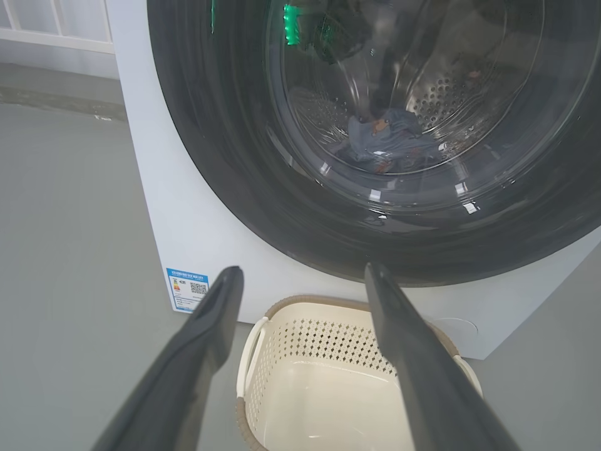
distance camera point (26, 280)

Roughly 22.8 in.

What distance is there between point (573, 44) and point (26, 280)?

That's roughly 34.1 in.

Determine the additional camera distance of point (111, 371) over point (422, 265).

By about 4.7 in.

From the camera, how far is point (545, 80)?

That's 10.9 in.

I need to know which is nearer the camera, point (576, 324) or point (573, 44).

Point (573, 44), it seems.

